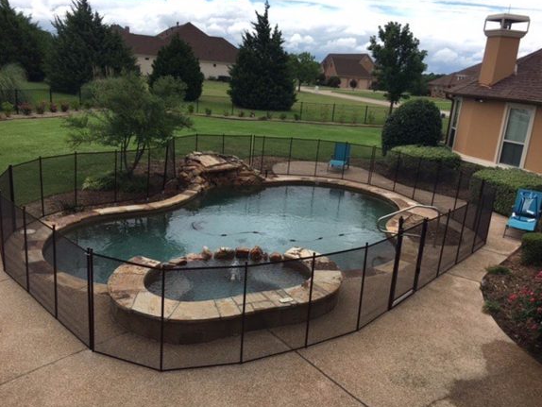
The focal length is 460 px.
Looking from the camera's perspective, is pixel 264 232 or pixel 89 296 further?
pixel 264 232

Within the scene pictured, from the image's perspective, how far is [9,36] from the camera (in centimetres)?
4391

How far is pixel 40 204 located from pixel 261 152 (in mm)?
10985

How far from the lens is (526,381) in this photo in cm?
647

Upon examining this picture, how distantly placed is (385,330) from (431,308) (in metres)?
1.33

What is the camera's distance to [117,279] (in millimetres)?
7477

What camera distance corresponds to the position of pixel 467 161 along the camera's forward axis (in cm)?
1806

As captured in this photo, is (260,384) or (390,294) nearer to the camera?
(260,384)

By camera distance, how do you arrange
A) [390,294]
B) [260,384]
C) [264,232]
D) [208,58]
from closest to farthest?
[260,384]
[390,294]
[264,232]
[208,58]

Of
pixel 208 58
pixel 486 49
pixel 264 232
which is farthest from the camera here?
pixel 208 58

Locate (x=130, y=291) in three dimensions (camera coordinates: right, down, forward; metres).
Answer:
(-2.17, 1.36, 7.16)

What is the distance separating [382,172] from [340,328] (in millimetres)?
12484

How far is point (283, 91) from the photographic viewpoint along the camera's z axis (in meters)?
39.9

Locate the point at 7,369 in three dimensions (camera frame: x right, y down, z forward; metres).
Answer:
(-3.40, 2.14, 5.95)

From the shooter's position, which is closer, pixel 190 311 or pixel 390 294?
pixel 190 311

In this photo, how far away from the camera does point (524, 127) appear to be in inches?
648

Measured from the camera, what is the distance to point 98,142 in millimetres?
13393

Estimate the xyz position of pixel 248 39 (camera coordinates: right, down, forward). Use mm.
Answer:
(-1947, -14396, 40502)

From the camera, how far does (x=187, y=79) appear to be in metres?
37.6

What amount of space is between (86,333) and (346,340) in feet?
12.7

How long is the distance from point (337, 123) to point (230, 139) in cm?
1302

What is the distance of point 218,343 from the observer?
6753 mm

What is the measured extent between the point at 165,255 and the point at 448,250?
6.32 meters
